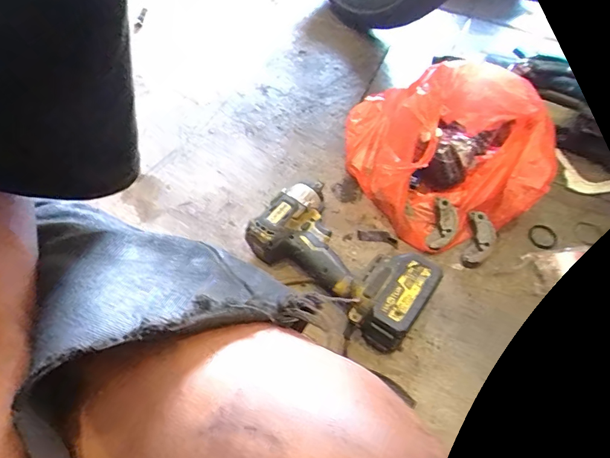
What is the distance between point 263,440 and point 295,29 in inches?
35.79

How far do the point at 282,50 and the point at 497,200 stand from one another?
1.734 feet

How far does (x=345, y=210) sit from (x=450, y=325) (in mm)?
232

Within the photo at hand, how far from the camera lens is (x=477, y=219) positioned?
0.686m

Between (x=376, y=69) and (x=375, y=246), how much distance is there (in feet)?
1.427

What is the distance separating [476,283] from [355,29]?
0.602 m

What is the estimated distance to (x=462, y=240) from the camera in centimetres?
67.9

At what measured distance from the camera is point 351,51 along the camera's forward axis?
98.0cm

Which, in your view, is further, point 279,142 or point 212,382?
point 279,142

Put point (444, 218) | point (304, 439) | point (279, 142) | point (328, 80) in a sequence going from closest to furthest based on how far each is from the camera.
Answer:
1. point (304, 439)
2. point (444, 218)
3. point (279, 142)
4. point (328, 80)

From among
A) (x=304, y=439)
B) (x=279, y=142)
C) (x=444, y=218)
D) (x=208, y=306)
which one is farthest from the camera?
(x=279, y=142)

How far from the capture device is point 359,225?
696mm

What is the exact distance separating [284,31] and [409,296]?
65.6 cm

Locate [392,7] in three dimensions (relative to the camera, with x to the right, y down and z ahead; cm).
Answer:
(16.9, -42.5, 85.6)

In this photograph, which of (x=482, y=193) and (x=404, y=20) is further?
(x=404, y=20)

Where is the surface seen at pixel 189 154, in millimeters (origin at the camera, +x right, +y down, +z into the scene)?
(-198, -126, 762)

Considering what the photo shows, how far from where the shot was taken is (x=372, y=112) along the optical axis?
0.765 metres

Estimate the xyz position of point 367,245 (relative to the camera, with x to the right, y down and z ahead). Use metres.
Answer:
(0.095, 0.025, 0.681)

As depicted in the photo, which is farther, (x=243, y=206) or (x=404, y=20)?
(x=404, y=20)

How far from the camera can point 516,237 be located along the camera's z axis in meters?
0.686

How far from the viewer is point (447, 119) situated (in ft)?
2.485

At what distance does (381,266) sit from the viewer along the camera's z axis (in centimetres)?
57.5

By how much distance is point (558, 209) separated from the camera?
0.719 meters
